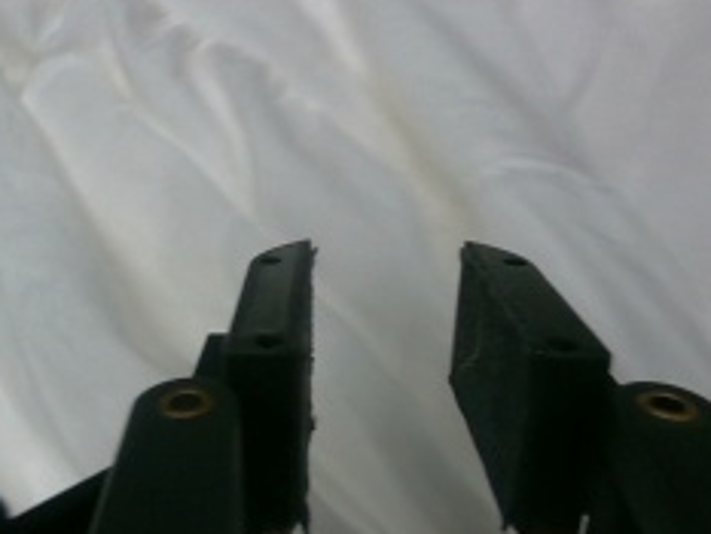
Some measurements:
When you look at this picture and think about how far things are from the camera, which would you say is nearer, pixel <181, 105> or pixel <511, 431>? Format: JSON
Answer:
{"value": "pixel <511, 431>"}
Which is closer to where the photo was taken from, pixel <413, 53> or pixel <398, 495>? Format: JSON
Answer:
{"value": "pixel <398, 495>"}
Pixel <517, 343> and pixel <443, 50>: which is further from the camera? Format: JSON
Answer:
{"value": "pixel <443, 50>"}
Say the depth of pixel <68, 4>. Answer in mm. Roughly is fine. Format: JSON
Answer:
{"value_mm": 281}
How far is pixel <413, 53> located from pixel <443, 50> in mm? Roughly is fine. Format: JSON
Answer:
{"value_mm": 12}
